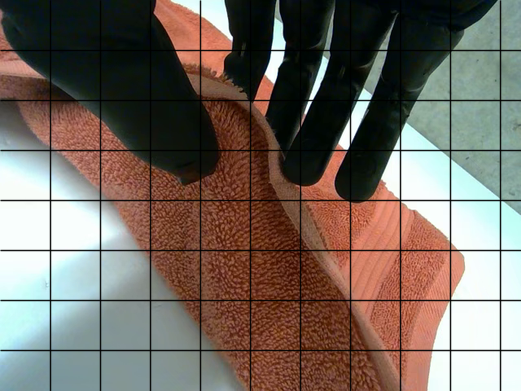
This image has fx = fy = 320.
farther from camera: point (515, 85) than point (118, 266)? yes
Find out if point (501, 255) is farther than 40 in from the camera no
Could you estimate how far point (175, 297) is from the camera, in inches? 6.1 in
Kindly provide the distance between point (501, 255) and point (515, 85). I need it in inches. 12.1 in
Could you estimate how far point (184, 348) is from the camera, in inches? 5.8 in
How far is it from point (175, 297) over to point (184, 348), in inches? 0.9 in
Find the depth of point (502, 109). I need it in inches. 21.2 in
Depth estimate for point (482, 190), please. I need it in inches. 22.0 in
